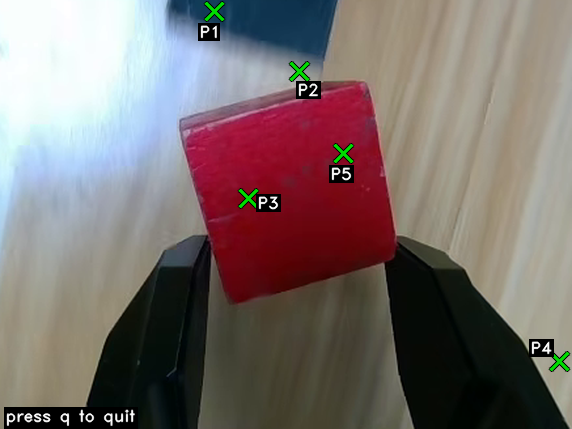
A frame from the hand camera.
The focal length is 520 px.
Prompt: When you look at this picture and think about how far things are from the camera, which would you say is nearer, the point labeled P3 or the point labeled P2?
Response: The point labeled P3

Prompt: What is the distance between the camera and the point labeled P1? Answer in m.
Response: 0.154 metres

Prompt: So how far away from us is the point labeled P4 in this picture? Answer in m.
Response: 0.188 metres

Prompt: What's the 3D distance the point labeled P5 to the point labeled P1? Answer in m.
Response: 0.073 metres

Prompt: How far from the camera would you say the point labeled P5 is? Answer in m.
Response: 0.111 metres

